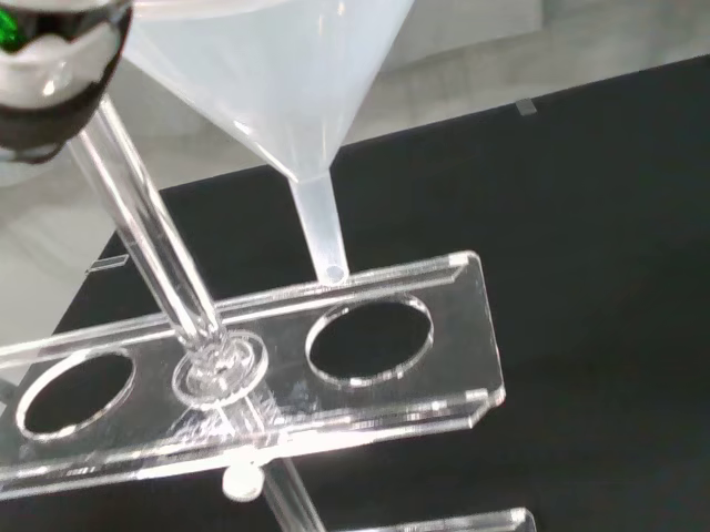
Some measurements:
What is the distance between point (x=132, y=401) and the upright post seen at (x=156, y=245), measured point to point, in centimeters?
Answer: 6.6
Calculate the distance from point (x=404, y=80) to point (x=43, y=442). Use centimeters.
Answer: 74.3
The upright post seen at (x=156, y=245) is it farther from camera than point (x=300, y=313)?
Answer: nope
Which one is more distant from the lens: point (x=43, y=442) or point (x=404, y=80)?
Answer: point (x=404, y=80)
which of point (x=468, y=481) and point (x=680, y=72) does the camera see from farther away
Answer: point (x=680, y=72)
Is point (x=132, y=401) less than 50 cm from the camera?
Answer: yep
need distance point (x=680, y=72) to point (x=468, y=481)
Use centimeters.
Answer: 56.6
I'd like the distance from the camera to point (x=173, y=344). Use centimeters.
Answer: 26.6
